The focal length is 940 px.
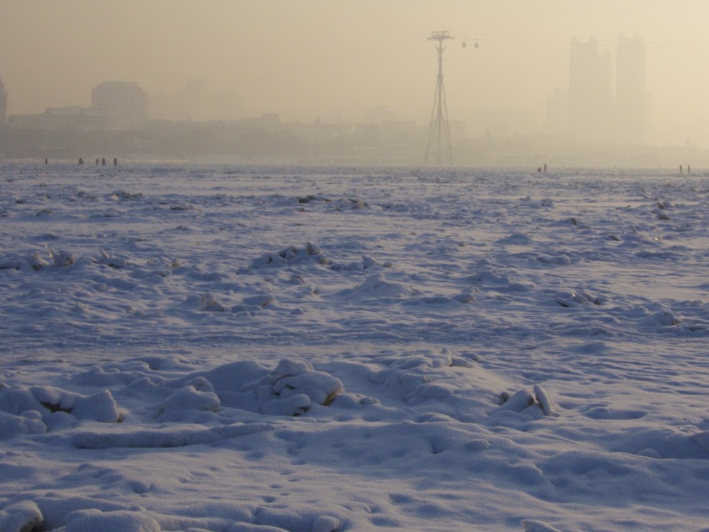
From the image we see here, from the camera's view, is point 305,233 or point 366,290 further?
point 305,233

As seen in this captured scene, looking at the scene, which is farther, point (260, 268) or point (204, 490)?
point (260, 268)

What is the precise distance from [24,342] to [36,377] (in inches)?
67.1

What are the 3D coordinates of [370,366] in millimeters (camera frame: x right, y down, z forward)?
(155, 892, 8344)

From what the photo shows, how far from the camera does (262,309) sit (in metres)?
11.4

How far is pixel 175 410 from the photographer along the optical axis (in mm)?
7200

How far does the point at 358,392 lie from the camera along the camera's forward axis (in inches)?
302

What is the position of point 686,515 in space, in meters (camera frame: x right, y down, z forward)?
(1.84, 1.39, 5.07)

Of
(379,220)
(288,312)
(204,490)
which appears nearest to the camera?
(204,490)

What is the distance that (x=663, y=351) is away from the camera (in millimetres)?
9269

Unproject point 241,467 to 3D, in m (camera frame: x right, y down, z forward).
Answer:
(-0.71, 1.28, 6.04)

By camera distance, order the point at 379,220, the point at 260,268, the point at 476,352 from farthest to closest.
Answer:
the point at 379,220 → the point at 260,268 → the point at 476,352

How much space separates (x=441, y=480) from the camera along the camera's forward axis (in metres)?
5.73

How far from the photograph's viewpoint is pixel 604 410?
7.06 metres

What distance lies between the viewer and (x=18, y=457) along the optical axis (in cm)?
616

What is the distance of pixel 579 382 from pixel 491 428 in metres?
1.69

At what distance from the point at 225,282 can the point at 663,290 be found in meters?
6.09

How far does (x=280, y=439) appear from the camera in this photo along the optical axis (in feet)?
21.6

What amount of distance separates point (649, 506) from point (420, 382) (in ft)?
8.79

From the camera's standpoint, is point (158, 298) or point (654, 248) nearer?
point (158, 298)

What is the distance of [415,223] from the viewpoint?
23074 mm

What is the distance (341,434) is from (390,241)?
12366mm

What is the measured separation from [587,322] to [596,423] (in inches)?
160
